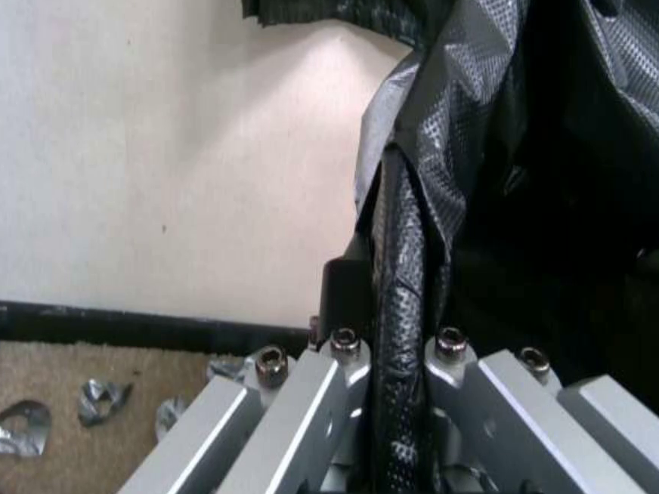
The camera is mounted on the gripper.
1. What's the z-distance of pixel (315,227) from the camera?
0.450 metres.
2. what depth is pixel (334,195) at
0.427 metres.
3. What depth would a depth sensor at the camera report for pixel (268,360)?
0.098 metres.
4. Pixel (69,492) and pixel (348,275): which is further from the camera?
Pixel (69,492).
